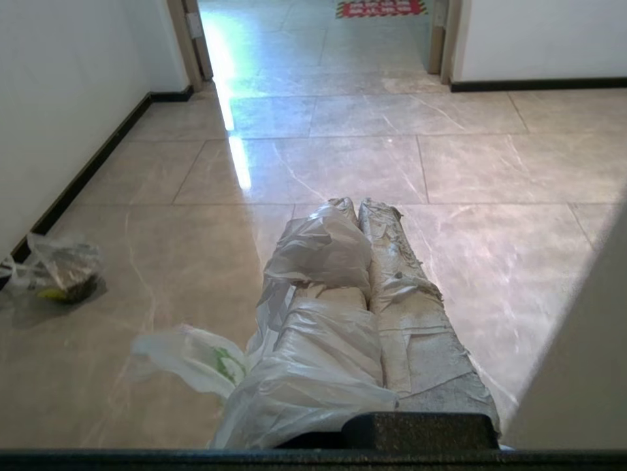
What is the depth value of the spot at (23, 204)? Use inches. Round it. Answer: about 48in
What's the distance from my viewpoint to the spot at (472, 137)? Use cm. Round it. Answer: about 149cm
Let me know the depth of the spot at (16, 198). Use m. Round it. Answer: about 1.19m
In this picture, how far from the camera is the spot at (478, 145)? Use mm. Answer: about 1453mm
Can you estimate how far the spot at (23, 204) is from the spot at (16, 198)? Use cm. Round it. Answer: about 3cm
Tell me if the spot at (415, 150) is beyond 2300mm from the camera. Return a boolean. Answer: false
